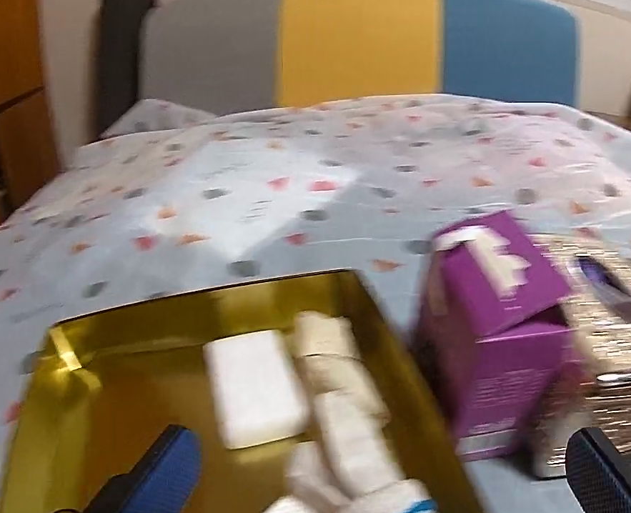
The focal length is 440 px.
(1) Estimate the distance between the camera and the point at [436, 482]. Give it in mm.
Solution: 230 mm
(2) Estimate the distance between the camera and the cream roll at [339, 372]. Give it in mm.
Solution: 293 mm
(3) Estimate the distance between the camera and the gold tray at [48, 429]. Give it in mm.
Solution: 280 mm
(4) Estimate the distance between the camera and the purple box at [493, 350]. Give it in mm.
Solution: 203 mm
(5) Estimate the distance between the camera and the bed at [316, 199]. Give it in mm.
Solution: 606 mm
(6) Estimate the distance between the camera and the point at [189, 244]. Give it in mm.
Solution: 496 mm
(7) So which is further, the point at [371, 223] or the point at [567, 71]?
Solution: the point at [567, 71]
